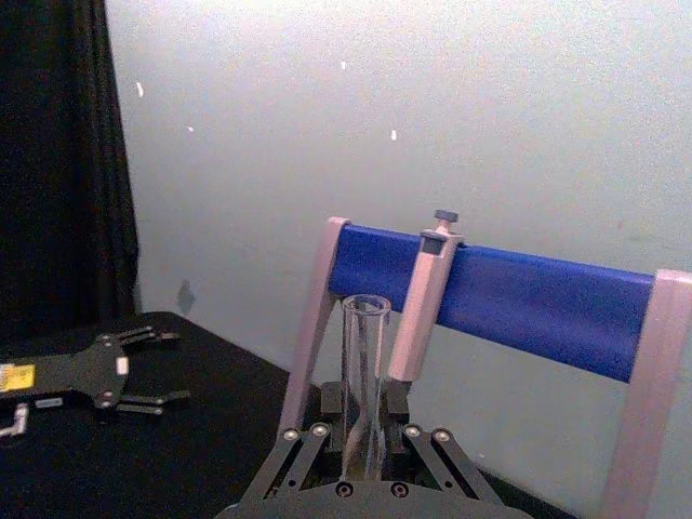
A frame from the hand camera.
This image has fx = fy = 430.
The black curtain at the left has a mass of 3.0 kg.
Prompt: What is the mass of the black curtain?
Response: The black curtain has a mass of 3.0 kg.

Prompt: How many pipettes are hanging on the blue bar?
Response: There is one pipette hanging on the blue bar.

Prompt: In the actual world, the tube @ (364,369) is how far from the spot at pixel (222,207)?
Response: approx. 25.3 in

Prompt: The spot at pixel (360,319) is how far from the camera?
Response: approx. 5.4 in

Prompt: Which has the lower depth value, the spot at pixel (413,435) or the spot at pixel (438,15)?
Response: the spot at pixel (413,435)

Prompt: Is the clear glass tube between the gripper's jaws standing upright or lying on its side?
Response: The glass tube is standing upright.

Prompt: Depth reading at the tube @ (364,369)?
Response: approx. 5.5 in

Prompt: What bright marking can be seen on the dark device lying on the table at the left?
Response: It has a yellow label on it.

